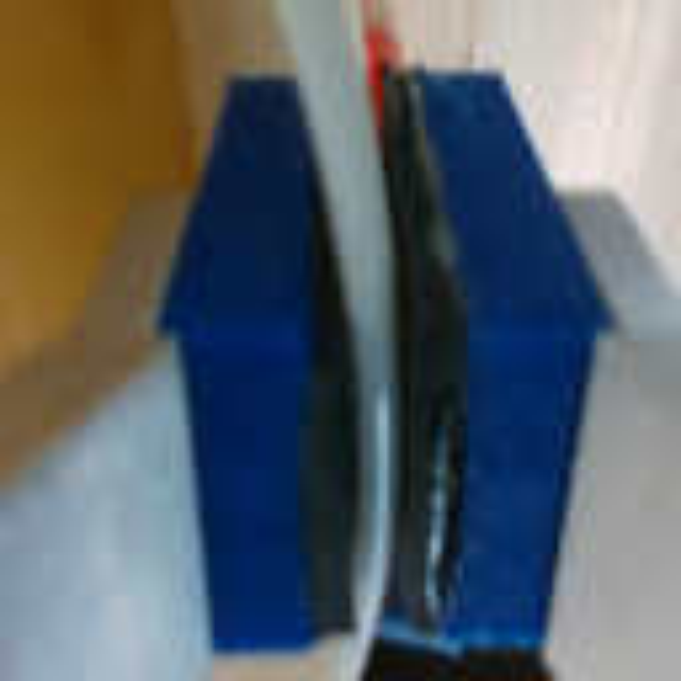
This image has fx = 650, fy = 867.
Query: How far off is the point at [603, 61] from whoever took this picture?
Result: 43.5 cm.
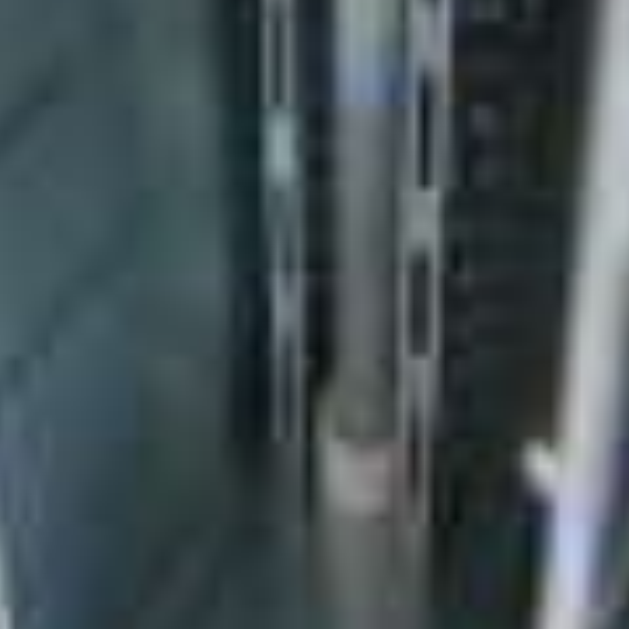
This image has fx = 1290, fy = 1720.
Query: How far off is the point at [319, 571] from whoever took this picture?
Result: 20.8 cm.
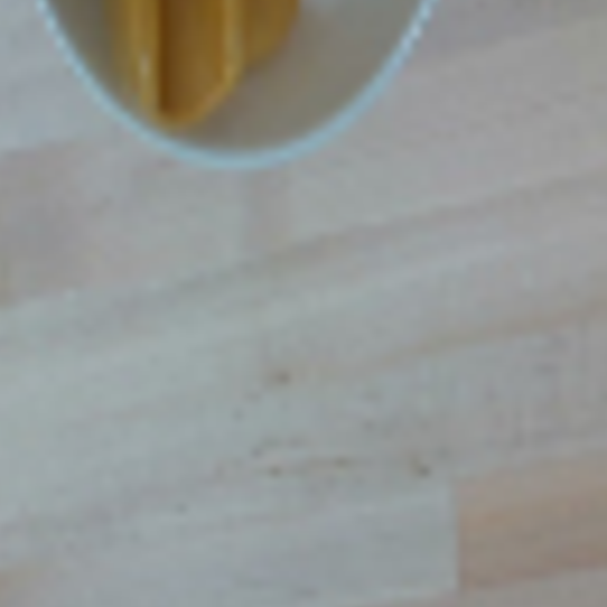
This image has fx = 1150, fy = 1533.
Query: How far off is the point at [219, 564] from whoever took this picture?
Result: 38.0 cm.
